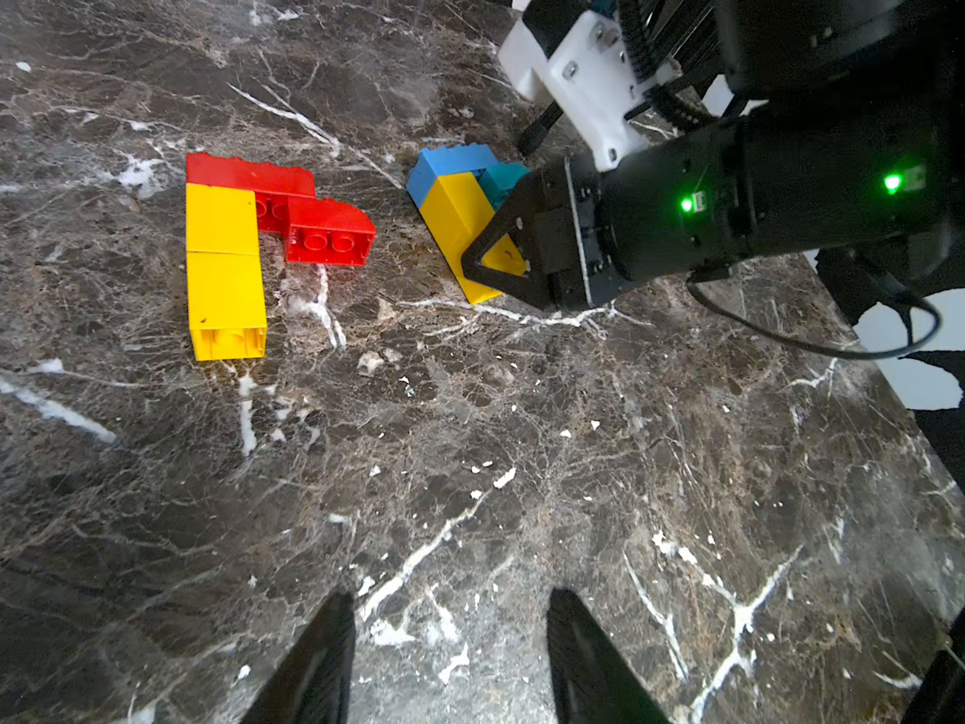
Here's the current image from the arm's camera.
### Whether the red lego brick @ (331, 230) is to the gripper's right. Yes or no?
No

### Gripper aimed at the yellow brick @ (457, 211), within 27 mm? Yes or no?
No

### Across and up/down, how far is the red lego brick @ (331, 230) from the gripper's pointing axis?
Left by 6.3 cm and up by 4.5 cm

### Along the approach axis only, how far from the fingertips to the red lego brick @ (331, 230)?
18.0 cm

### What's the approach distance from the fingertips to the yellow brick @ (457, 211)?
23.1 cm

